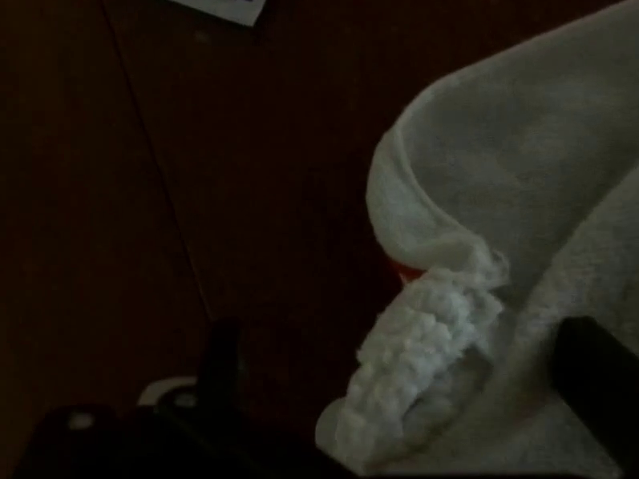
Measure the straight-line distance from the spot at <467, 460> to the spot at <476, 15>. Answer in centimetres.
15.1 centimetres

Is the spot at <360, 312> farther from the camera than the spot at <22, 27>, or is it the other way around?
The spot at <22, 27>

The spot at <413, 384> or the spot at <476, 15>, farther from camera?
The spot at <476, 15>

